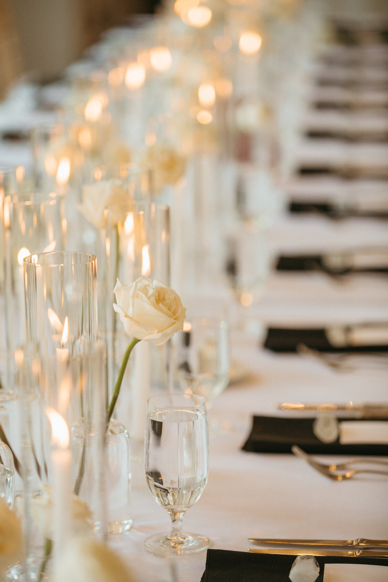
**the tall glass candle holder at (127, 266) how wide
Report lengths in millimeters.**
I'd say 75 mm.

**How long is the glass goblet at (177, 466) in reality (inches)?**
Maybe 6.6 in.

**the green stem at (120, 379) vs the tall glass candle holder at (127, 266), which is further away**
The tall glass candle holder sits farther back.

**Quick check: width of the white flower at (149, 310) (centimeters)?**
It's about 7.9 cm across.

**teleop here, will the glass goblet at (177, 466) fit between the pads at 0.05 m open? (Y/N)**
N

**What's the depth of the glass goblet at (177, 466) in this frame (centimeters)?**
Somewhere near 116.2 cm.

